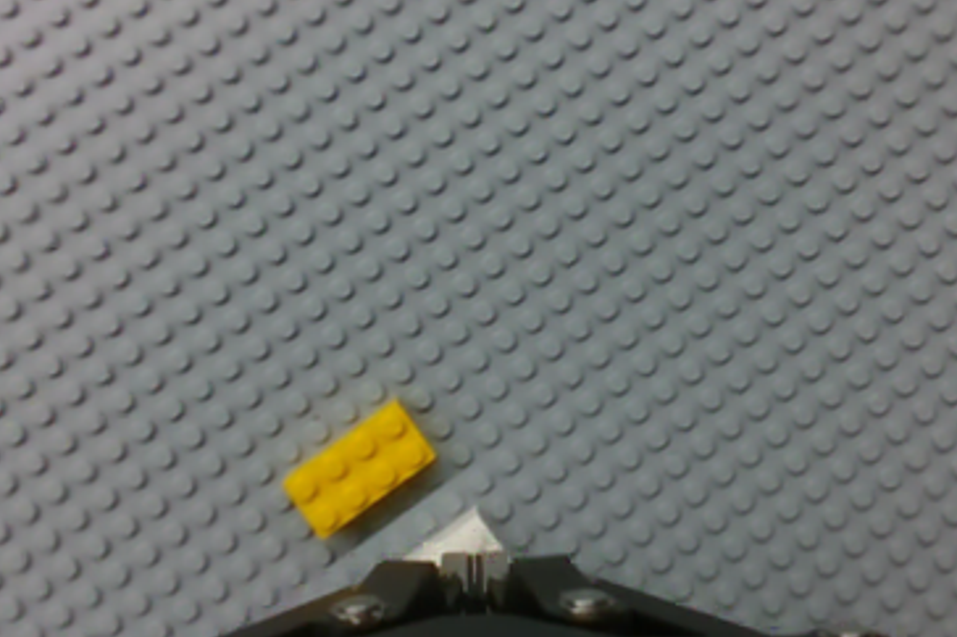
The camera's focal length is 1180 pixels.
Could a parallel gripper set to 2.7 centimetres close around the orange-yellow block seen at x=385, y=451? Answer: Yes.
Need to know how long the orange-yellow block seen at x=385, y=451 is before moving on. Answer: 3.2 centimetres.
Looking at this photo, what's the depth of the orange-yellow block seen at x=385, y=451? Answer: 27.0 centimetres.
